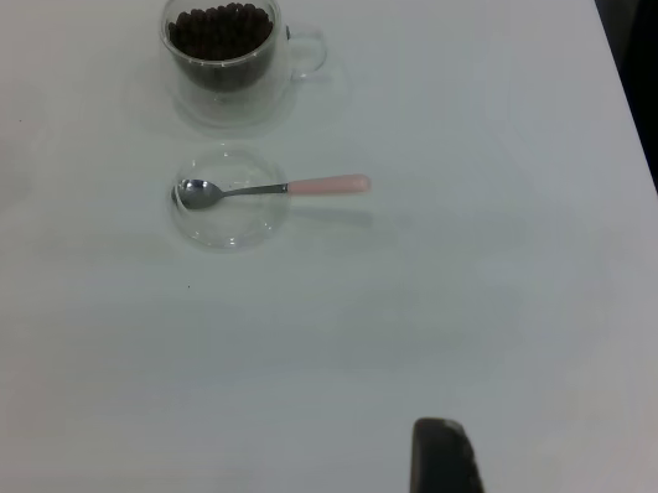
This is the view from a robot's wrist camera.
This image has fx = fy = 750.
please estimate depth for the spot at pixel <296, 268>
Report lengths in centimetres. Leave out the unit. 52.9
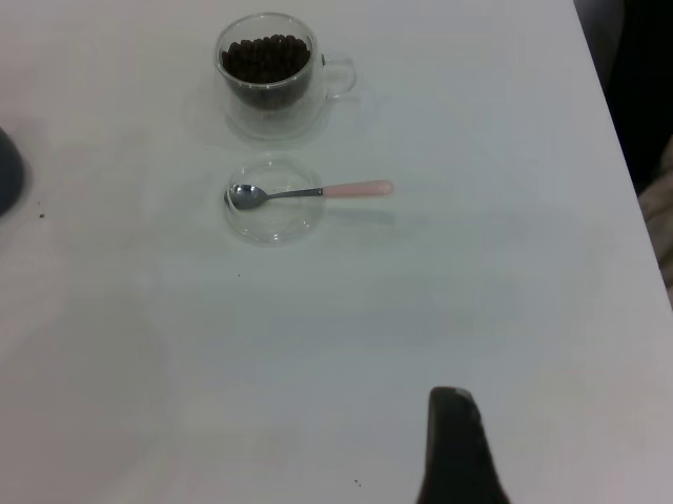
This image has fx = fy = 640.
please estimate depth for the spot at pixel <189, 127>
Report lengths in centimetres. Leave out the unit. 60.0
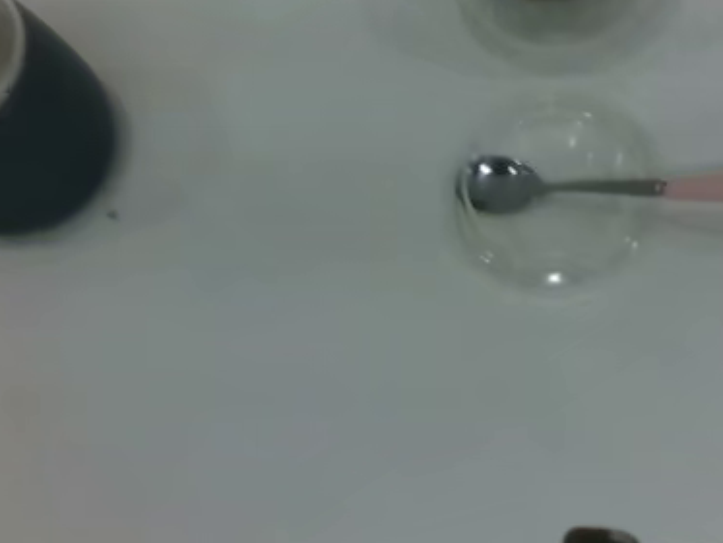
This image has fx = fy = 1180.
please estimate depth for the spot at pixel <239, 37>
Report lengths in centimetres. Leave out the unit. 55.9
